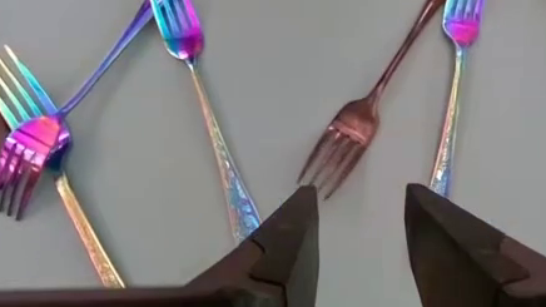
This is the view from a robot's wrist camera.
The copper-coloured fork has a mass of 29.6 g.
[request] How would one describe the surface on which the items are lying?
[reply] The items are lying on a plain, smooth grey surface.
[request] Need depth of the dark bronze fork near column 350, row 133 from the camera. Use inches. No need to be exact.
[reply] 9
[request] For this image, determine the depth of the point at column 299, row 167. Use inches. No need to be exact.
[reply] 9
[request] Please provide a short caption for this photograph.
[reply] Iridescent and copper-coloured forks near a gripper
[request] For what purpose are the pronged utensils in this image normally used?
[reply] Eating food
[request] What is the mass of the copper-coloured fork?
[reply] The mass of the copper-coloured fork is 29.6 g.
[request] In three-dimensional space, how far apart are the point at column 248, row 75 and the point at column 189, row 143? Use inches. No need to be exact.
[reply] 2
